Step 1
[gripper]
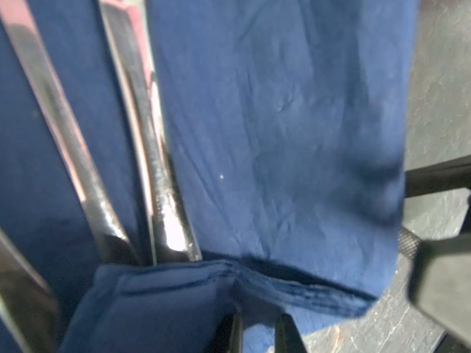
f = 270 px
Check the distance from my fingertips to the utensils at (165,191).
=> 5.6 centimeters.
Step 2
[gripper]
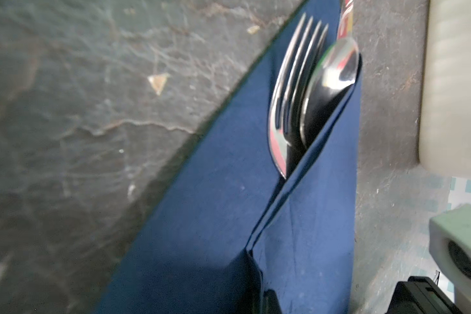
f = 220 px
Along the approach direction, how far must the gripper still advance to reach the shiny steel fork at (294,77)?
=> 3.8 centimeters.
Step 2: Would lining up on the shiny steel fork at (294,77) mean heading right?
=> Yep.
